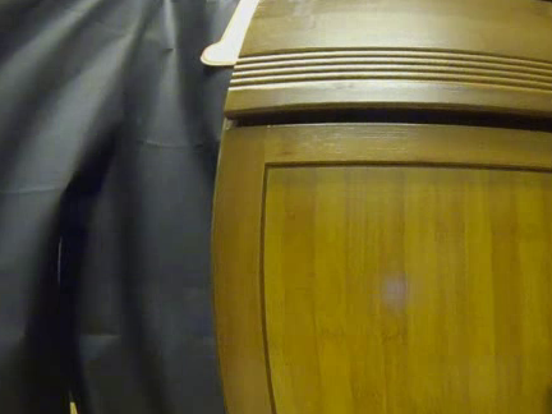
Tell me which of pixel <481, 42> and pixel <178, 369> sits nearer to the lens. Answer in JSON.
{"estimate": "pixel <481, 42>"}

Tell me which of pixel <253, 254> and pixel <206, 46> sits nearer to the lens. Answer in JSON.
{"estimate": "pixel <253, 254>"}

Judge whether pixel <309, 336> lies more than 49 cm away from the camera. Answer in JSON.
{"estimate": false}

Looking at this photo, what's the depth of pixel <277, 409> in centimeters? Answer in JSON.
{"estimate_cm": 22.4}

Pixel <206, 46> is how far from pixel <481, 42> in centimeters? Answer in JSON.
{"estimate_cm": 60.5}

